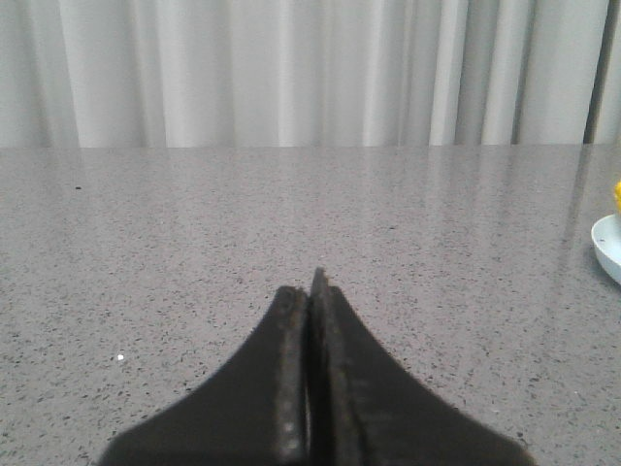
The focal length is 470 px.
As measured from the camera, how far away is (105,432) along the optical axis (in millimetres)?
211

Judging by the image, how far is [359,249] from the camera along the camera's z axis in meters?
0.38

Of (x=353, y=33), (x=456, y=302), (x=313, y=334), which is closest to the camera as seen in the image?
(x=313, y=334)

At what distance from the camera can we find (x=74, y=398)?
0.754 ft

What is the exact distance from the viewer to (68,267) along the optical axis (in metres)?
0.36

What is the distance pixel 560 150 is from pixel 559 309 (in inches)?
18.82

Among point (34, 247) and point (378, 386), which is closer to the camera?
point (378, 386)

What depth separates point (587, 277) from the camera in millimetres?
341

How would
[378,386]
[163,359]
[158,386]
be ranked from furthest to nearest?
[163,359]
[158,386]
[378,386]

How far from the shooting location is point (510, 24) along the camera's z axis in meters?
0.70

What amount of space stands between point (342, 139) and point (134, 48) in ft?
1.10

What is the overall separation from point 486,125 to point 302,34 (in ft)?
1.05

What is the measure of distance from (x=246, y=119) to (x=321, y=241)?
0.39 meters

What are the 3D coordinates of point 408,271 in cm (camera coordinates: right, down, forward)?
(7.1, 4.4, 35.0)

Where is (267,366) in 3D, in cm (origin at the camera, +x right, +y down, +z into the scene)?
(-0.7, 2.6, 7.9)

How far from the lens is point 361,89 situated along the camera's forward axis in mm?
725

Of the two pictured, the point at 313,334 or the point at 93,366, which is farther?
the point at 93,366

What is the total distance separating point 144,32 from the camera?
0.69 meters

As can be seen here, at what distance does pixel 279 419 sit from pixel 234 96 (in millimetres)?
702

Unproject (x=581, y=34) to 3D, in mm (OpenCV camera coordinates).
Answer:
(398, -260, 706)

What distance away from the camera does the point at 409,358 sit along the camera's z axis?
10.12 inches

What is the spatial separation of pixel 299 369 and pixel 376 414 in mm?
19

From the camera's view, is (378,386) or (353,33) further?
(353,33)
